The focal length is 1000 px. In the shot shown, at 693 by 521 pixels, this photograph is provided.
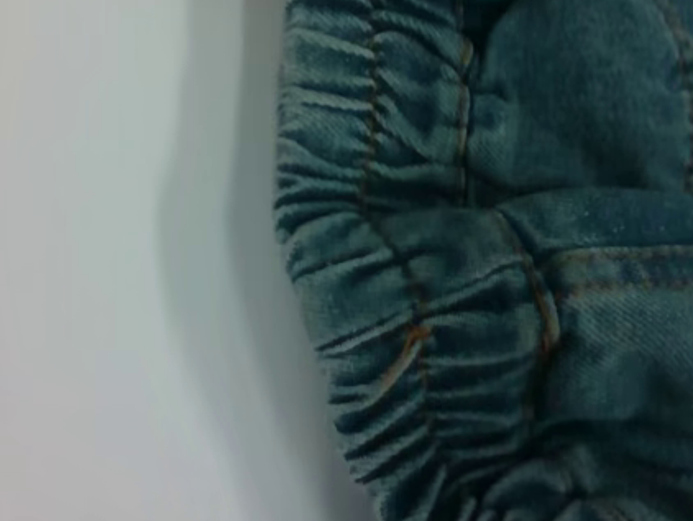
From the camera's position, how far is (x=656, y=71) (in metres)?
0.226

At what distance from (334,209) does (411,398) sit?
0.131ft

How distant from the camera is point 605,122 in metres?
0.220

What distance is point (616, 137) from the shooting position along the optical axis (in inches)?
8.72

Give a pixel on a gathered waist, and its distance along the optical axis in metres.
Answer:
(398,270), 0.198 metres

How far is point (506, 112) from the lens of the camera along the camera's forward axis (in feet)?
0.699

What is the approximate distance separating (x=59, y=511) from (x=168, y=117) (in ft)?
0.241

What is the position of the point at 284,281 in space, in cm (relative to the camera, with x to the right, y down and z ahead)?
(-1.2, 0.4, 19.7)

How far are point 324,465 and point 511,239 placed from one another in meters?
0.060

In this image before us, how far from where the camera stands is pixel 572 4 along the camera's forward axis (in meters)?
0.218

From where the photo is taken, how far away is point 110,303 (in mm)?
180

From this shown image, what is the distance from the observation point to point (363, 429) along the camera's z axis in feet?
0.634

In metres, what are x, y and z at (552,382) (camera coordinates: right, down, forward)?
(0.042, 0.025, 0.207)

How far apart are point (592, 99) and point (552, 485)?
0.083m

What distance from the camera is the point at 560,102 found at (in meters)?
0.218
